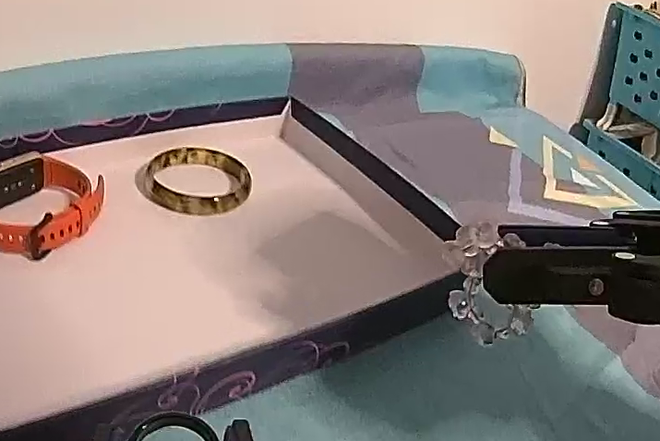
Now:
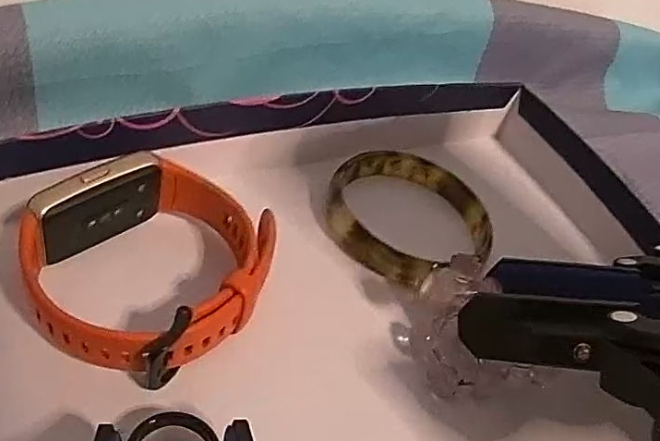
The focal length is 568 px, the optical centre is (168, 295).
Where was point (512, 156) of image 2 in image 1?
[293, 147]
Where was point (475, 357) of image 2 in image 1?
moved
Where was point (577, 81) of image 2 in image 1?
[388, 96]
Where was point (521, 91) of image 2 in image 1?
[291, 101]
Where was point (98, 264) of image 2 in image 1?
[10, 210]
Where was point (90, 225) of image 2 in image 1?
[5, 190]
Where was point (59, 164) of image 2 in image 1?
out of view
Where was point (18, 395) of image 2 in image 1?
out of view
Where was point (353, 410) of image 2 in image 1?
[145, 266]
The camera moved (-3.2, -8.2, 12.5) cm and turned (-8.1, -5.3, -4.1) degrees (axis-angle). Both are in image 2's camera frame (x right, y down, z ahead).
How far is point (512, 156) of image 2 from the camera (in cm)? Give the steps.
Same point in image 1: (293, 147)
Lens distortion: too large to triangulate
Depth ≈ 22.2 cm
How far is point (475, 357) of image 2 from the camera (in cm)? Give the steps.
Same point in image 1: it moved, so can't triangulate
Depth ≈ 14.0 cm
